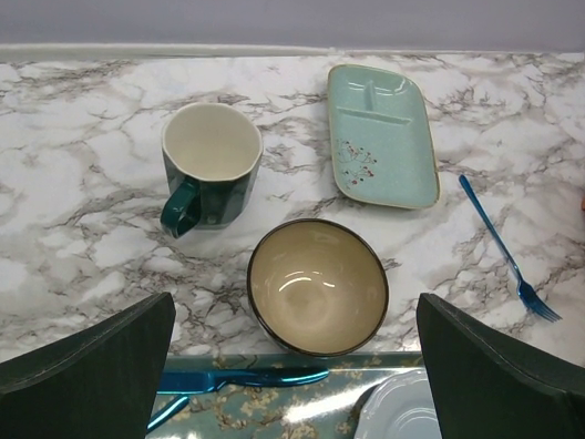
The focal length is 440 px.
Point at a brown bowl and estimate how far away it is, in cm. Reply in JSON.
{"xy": [316, 281], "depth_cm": 43.9}
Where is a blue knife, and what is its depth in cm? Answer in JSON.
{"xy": [183, 384], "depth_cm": 37.4}
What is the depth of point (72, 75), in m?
0.494
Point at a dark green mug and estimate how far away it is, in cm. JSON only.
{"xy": [213, 145], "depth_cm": 38.3}
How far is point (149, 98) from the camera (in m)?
0.507
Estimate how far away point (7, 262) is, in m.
0.390
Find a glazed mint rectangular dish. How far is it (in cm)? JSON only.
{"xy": [380, 133], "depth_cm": 56.1}
